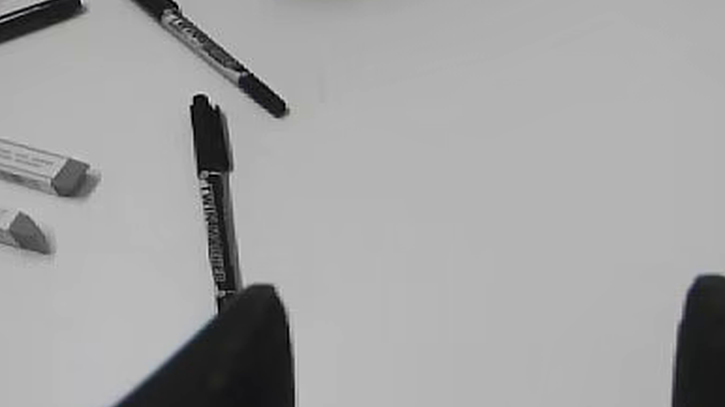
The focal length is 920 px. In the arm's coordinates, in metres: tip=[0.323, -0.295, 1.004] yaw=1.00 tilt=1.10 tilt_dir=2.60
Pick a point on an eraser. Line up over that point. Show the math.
Eraser: at (2, 160)
Going straight down, the gripper lands: below the image
Error right in the image ≈ -0.229 m
Error up in the image ≈ 0.211 m
Image right, in the arm's axes = (cos(yaw), sin(yaw)) = (cos(1.00), sin(1.00)) = (0.540, 0.841)
Image up, in the arm's axes = (-sin(yaw), cos(yaw)) = (-0.841, 0.540)
Move = error right × image right + error up × image up = -0.229 × (0.540, 0.841) + 0.211 × (-0.841, 0.540) = (-0.301, -0.079) m
Target = tip + move = (0.323, -0.295) + (-0.301, -0.079) = (0.022, -0.374) m
Length of the move = √((-0.301)² + (-0.079)²) = 0.311 m
Lined up before the move (within 0.02 m)? 0.311 ≥ 0.02, so no
